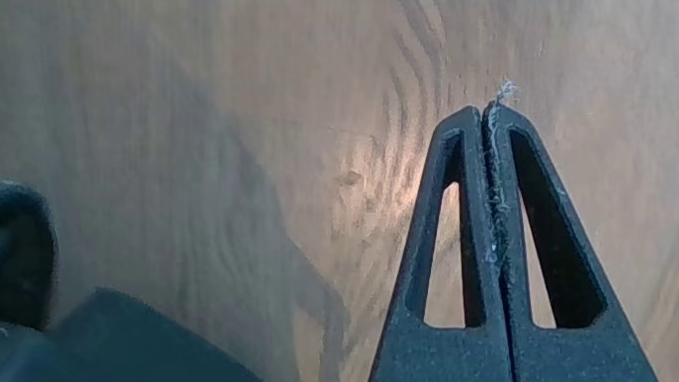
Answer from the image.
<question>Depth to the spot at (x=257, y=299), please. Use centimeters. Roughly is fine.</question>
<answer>57 centimeters</answer>
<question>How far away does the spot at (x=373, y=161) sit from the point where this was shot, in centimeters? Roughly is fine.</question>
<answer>49 centimeters</answer>
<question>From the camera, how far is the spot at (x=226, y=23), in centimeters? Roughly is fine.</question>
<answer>46 centimeters</answer>
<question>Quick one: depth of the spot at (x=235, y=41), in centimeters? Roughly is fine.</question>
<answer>46 centimeters</answer>
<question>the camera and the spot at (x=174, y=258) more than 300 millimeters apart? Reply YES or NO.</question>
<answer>YES</answer>
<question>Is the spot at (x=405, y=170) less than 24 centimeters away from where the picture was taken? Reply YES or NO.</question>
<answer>NO</answer>
